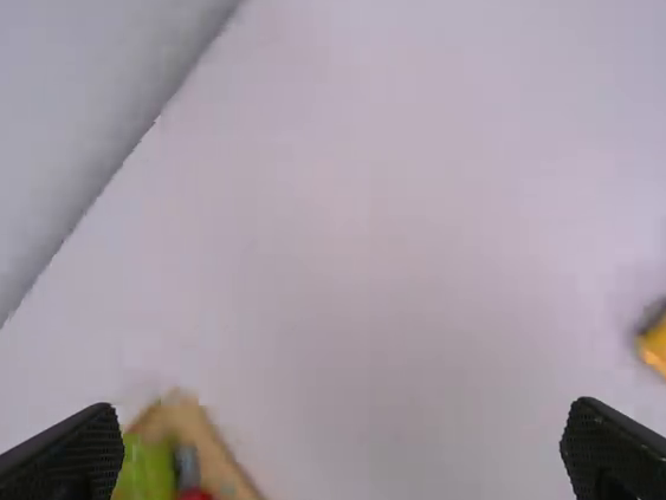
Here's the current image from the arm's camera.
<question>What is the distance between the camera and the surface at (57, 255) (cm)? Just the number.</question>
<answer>46.3</answer>
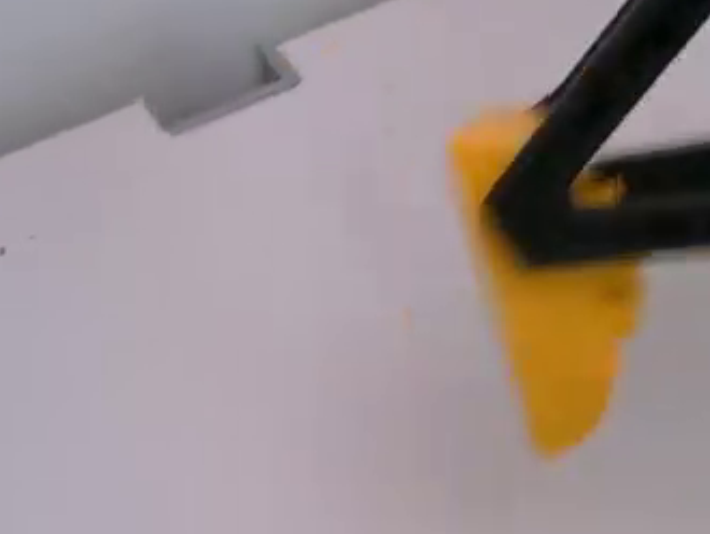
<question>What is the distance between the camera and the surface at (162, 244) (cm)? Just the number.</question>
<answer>34.8</answer>
